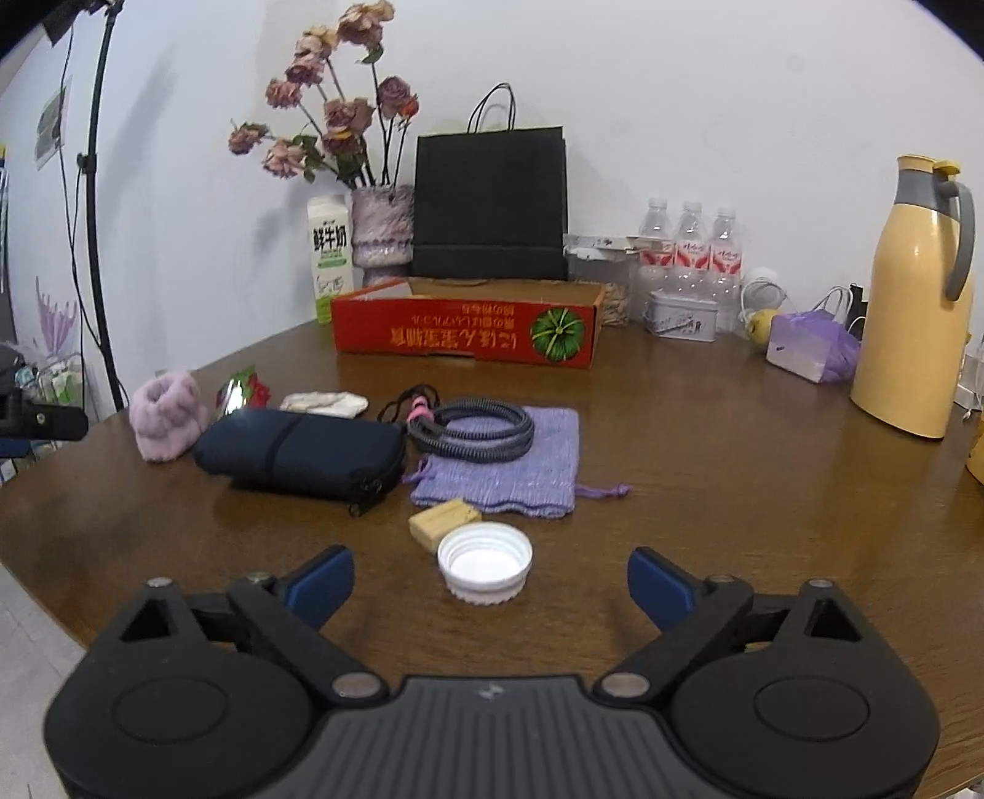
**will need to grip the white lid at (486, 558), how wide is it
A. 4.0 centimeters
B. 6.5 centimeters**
A. 4.0 centimeters

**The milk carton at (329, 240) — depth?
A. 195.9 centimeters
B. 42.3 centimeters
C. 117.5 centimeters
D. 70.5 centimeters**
D. 70.5 centimeters

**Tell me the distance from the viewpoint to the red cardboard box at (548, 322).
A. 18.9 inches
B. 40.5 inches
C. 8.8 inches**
A. 18.9 inches

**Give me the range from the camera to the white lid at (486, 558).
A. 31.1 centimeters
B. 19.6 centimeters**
B. 19.6 centimeters

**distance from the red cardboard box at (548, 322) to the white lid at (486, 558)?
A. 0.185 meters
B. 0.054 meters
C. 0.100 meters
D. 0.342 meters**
D. 0.342 meters

